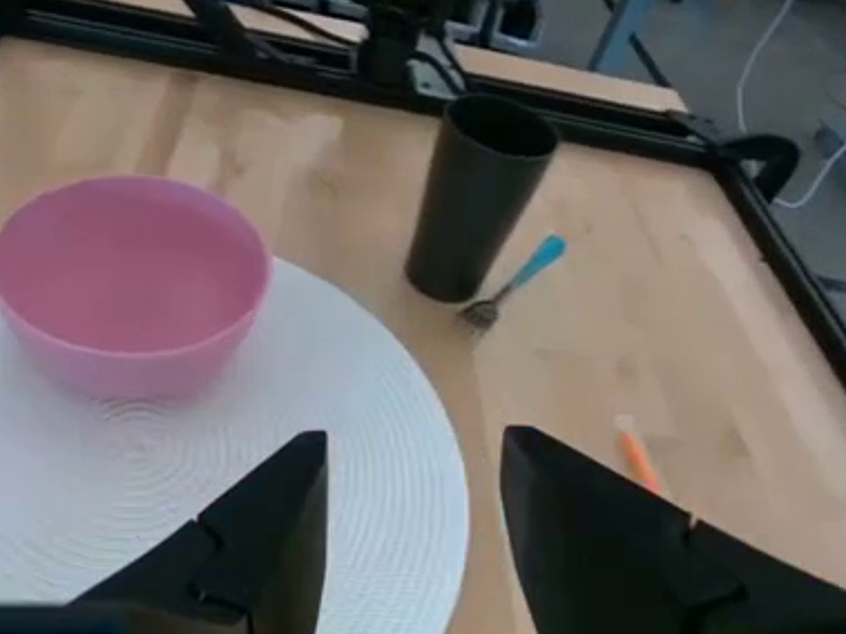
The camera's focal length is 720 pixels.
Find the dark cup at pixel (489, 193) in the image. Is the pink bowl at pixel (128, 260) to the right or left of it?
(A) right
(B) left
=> (B) left
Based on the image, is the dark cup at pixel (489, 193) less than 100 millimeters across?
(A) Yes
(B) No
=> (A) Yes
